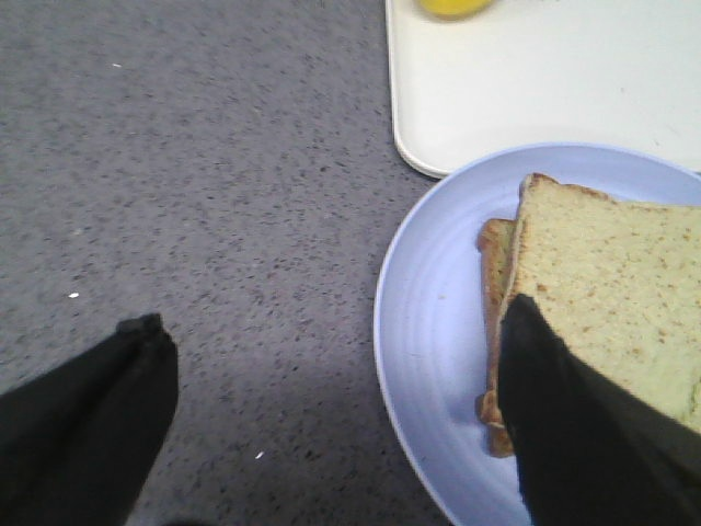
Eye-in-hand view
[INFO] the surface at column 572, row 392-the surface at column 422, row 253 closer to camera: The surface at column 572, row 392
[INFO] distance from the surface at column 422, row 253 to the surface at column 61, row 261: 193 millimetres
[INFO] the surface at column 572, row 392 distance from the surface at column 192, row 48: 364 millimetres
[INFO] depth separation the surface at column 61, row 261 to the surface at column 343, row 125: 57 millimetres
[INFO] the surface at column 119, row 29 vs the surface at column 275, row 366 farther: The surface at column 119, row 29
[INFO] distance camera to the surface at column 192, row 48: 379 millimetres
